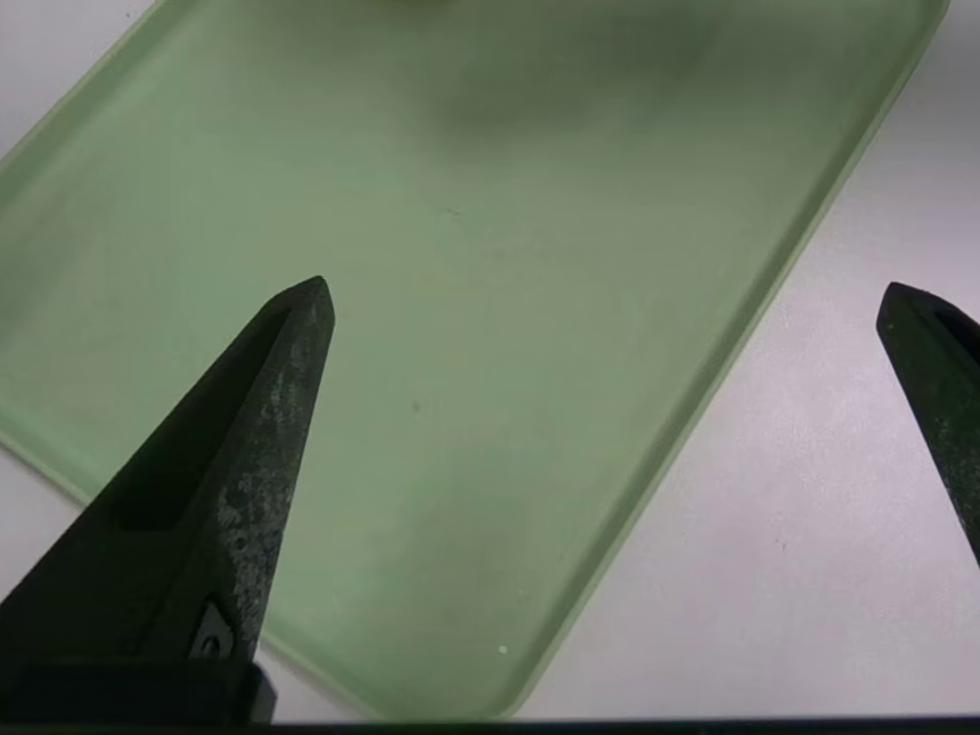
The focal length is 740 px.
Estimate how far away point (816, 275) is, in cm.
28.7
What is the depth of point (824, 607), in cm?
25.6
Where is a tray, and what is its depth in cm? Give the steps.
Pixel: (544, 155)
Endpoints: (145, 15), (723, 370)
Size in pixels = √((723 − 145)² + (370 − 15)²) = 678 px
Physical size ≈ 27.0 cm
Distance = focal length × physical size ÷ size in pixels = 740 × 27.0 ÷ 678 = 29.5 cm
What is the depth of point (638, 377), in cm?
27.3
